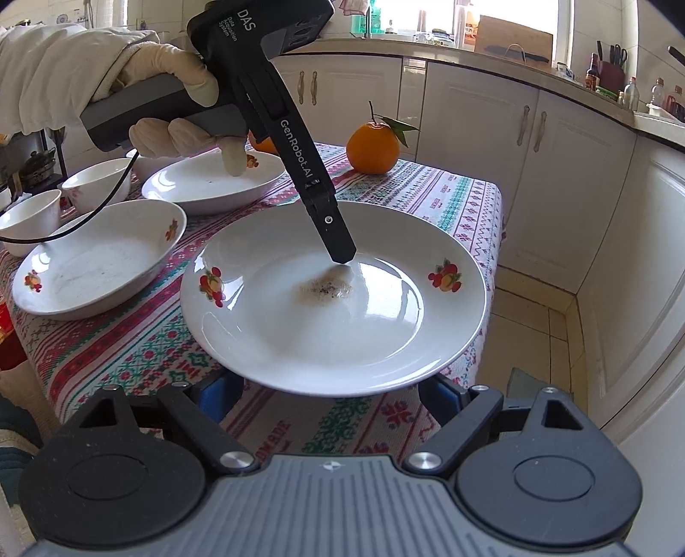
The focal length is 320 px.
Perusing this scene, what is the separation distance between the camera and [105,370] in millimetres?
161

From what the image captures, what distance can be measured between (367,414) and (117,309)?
0.639 ft

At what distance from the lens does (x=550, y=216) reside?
2.907 ft

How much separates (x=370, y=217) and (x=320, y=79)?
1.108 meters

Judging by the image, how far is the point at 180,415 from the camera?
0.230ft

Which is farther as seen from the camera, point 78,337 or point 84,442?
point 78,337

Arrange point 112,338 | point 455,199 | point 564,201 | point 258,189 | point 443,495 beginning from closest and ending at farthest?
point 443,495, point 112,338, point 258,189, point 455,199, point 564,201

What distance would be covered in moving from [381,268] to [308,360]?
0.081 meters

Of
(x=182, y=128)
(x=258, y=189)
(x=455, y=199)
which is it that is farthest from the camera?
(x=455, y=199)

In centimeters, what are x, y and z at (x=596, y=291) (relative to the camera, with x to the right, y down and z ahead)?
(88.7, -1.0, 79.4)

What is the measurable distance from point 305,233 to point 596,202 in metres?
1.089

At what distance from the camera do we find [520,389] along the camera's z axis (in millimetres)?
776

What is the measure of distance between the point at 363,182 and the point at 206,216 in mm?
215

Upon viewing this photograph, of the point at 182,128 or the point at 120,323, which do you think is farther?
the point at 120,323

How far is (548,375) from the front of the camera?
0.806 meters

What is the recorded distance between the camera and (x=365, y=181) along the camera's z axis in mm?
431

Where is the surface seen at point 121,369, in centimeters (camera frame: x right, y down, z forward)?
(-13.1, 4.7, 16.5)

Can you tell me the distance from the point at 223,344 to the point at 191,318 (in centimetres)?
1.8

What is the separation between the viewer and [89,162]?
4.331 ft

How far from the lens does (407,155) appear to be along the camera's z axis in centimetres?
104.8

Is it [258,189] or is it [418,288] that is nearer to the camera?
[418,288]

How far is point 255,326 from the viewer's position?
16.2 cm

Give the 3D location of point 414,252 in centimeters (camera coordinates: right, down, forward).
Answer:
(5.4, -2.7, 20.0)
